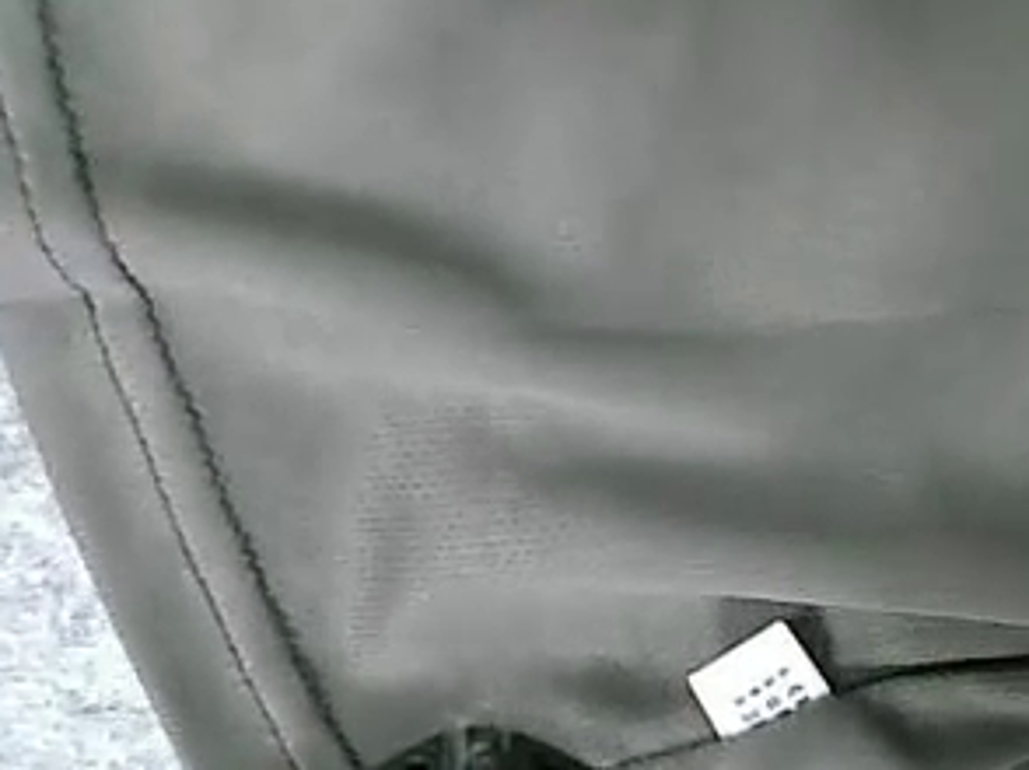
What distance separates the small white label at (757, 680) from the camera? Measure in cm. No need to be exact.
20 centimetres or so.
